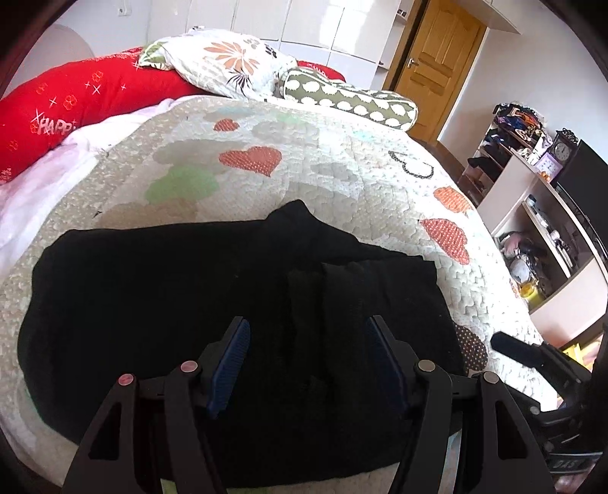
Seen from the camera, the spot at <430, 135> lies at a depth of 2361 mm.
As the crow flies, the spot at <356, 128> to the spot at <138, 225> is 524 mm.
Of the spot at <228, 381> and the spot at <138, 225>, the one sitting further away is the spot at <138, 225>.
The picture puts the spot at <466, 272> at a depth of 254 mm.
